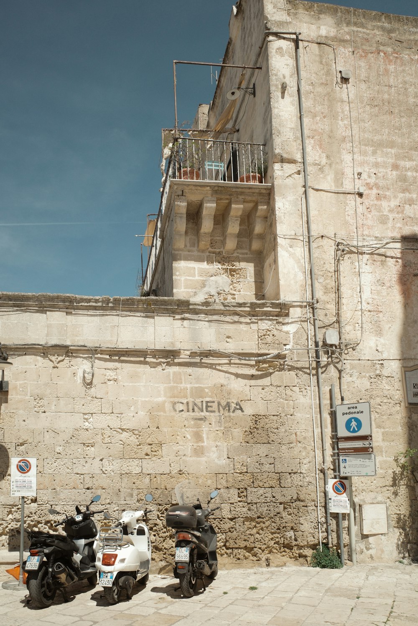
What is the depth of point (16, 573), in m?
6.613
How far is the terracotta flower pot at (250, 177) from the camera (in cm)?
980.5
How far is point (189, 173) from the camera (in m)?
9.938
